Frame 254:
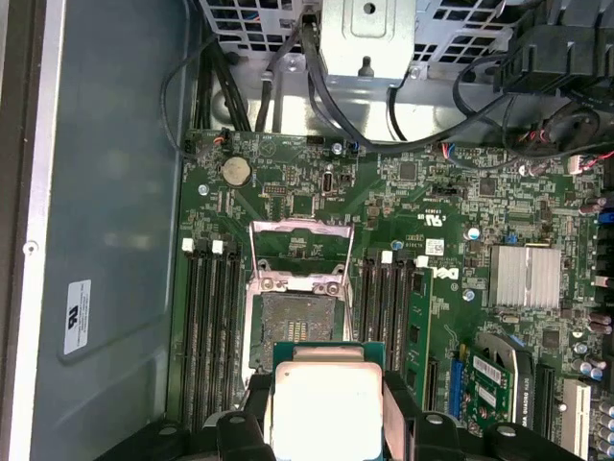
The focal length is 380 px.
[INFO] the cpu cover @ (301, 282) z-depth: 26.7 centimeters
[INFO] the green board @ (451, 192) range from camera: 26.6 centimeters
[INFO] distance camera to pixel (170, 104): 24.9 centimeters
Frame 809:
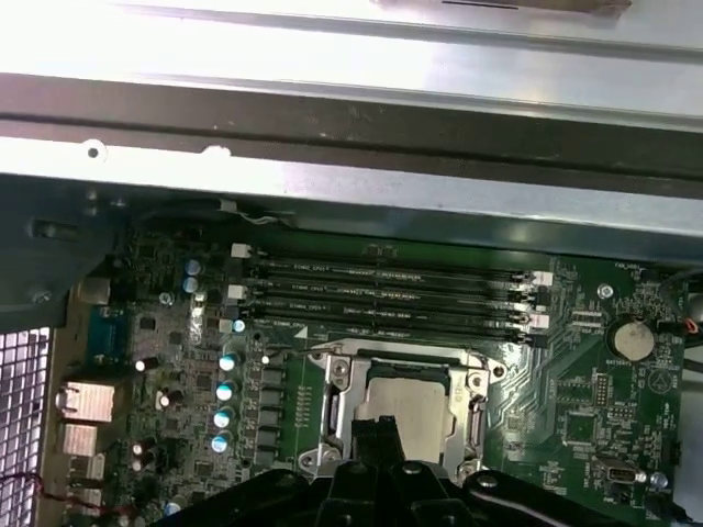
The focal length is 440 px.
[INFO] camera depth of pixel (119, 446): 22.4 centimeters
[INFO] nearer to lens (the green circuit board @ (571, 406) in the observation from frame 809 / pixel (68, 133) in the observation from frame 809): pixel (68, 133) in the observation from frame 809
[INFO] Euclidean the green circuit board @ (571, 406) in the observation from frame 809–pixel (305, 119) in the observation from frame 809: 21.5 centimeters
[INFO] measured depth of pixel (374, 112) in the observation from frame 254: 29.0 centimeters
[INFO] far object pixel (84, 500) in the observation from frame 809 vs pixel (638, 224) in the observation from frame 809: pixel (84, 500) in the observation from frame 809
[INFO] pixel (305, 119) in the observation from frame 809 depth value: 7.8 centimeters
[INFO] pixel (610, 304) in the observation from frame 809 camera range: 22.5 centimeters
